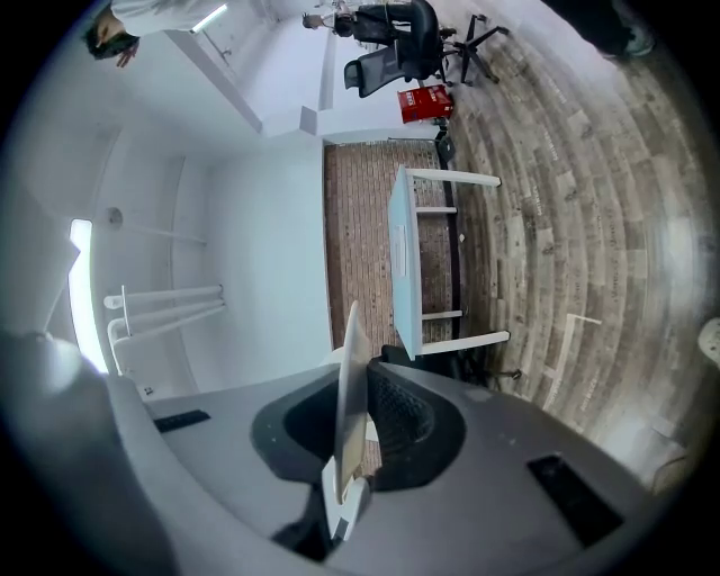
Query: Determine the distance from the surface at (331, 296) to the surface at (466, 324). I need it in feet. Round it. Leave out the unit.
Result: 5
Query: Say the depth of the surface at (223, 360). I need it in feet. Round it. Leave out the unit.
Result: 6
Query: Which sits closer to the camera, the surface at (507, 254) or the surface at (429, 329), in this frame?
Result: surface at (507, 254)
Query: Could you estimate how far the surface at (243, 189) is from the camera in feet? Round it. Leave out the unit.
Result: 6
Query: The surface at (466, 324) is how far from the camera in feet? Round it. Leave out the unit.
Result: 6
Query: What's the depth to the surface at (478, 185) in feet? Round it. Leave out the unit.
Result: 4
